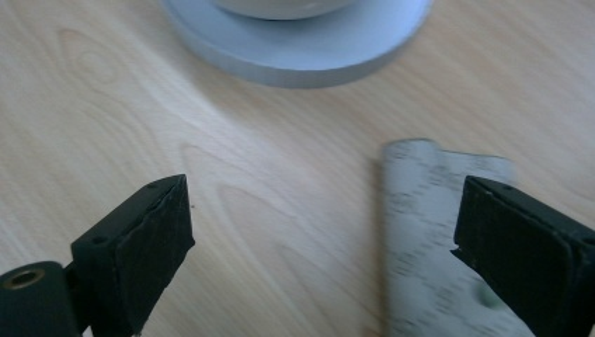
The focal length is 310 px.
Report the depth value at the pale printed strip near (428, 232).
0.119 m, roughly.
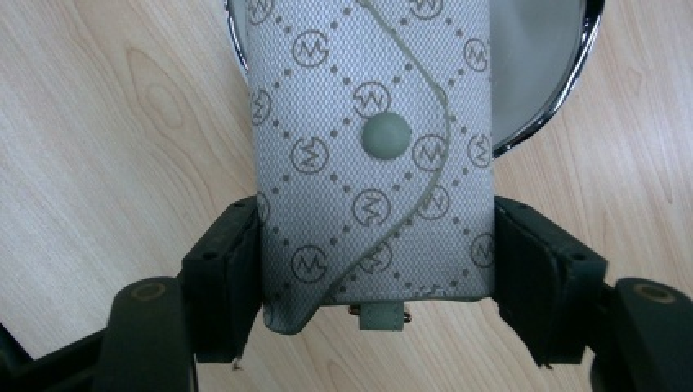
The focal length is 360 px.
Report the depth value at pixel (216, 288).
0.066 m, roughly.
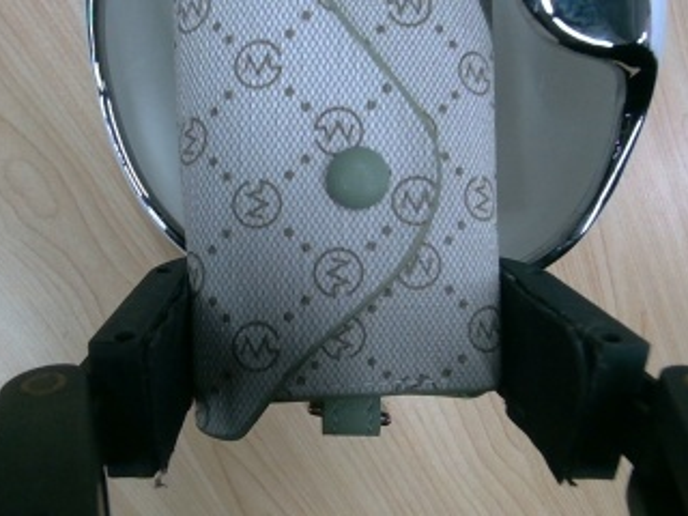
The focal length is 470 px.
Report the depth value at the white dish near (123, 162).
0.112 m, roughly.
